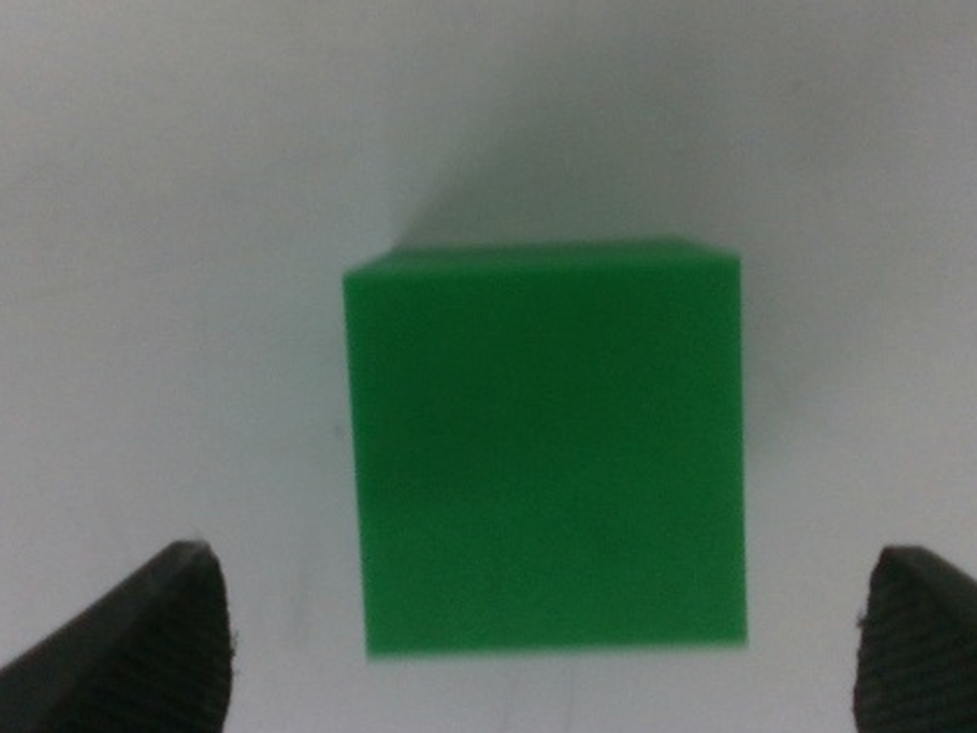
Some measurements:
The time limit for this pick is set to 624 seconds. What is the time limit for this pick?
624 seconds
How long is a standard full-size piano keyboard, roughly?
A full 88-key piano keyboard is about 1.2 metres long.
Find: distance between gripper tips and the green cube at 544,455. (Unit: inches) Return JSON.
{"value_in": 1.0}
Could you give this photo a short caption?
Green cube between gripper fingers
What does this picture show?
A plain green cube sits on a pale surface, with two dark, ridged gripper fingers at the lower corners.
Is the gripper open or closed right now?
The gripper is open, with its two dark fingers spread apart.
